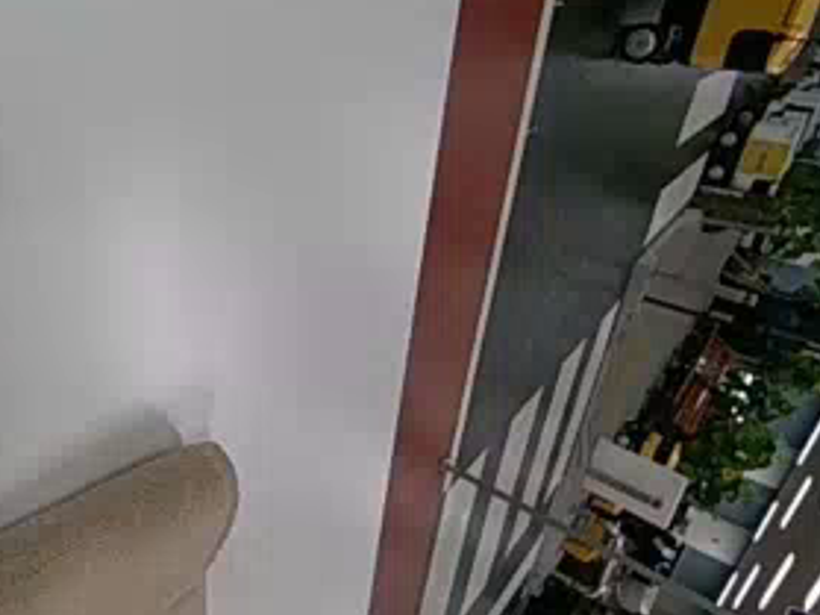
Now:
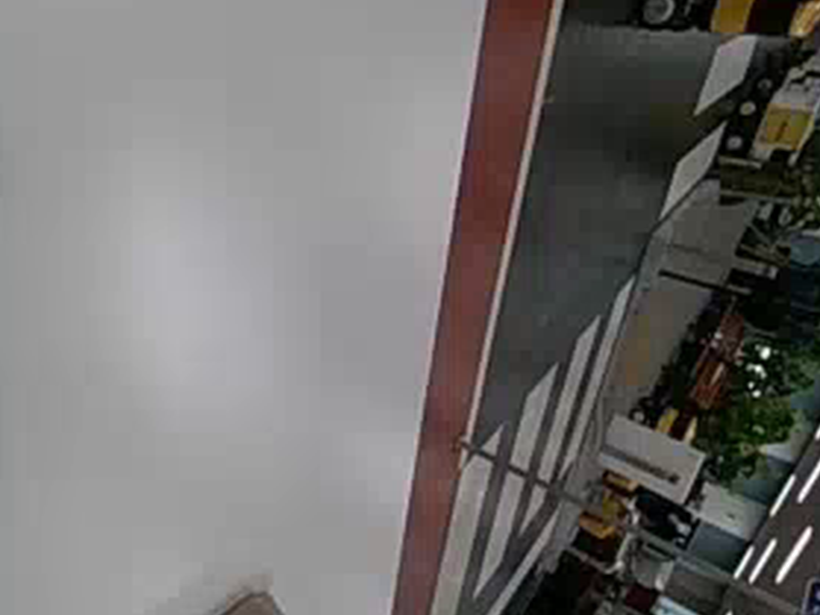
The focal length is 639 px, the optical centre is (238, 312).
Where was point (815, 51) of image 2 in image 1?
[794, 85]
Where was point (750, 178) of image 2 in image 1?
[732, 206]
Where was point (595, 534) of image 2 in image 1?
[579, 557]
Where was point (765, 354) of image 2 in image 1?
[748, 380]
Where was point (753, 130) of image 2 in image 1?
[735, 161]
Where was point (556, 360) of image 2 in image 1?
[541, 383]
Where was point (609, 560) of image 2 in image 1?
[594, 584]
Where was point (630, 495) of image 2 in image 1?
[614, 519]
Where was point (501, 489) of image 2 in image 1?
[485, 513]
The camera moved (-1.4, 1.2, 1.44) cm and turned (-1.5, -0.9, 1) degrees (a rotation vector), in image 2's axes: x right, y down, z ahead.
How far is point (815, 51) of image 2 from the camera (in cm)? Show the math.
Same point in image 1: (794, 85)
Lens distortion: too large to triangulate
Estimated depth ≈ 752.9 cm
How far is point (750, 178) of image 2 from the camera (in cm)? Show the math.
Same point in image 1: (732, 206)
Lens distortion: too large to triangulate
Estimated depth ≈ 672.0 cm
